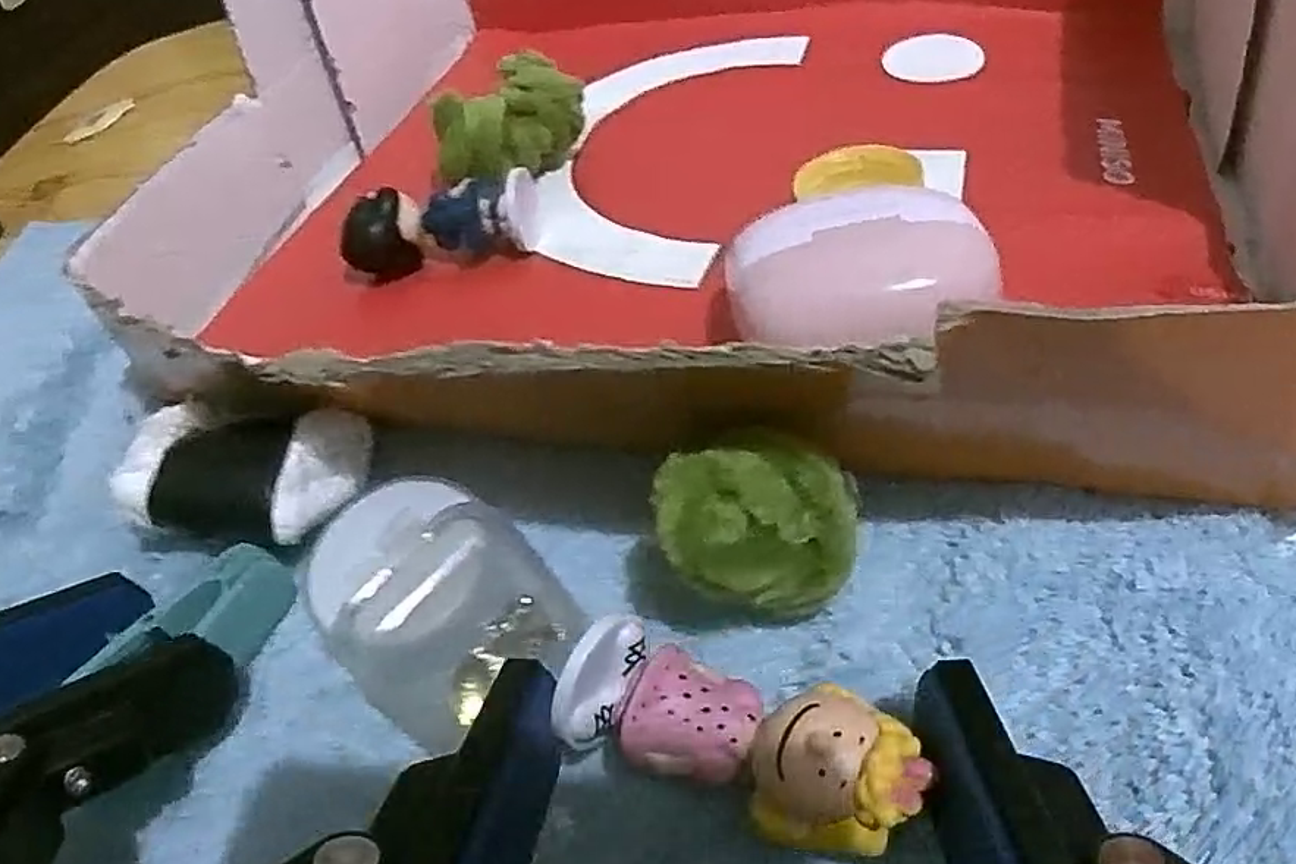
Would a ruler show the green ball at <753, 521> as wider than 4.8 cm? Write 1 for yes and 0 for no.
0
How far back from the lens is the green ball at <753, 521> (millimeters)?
around 129 mm
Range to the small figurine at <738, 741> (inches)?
around 4.6 in
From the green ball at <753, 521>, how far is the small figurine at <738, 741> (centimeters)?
around 3.1 cm
